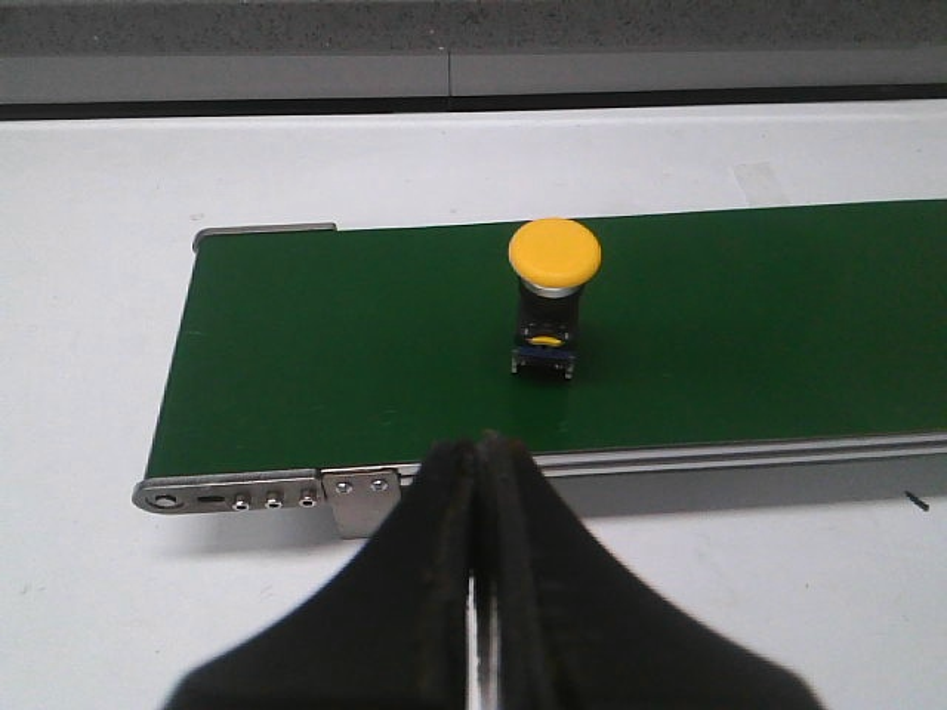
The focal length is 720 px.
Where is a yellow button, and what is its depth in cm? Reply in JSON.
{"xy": [554, 252], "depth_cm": 29.2}
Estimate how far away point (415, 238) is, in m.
0.407
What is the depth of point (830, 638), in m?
0.340
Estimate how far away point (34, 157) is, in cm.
55.4
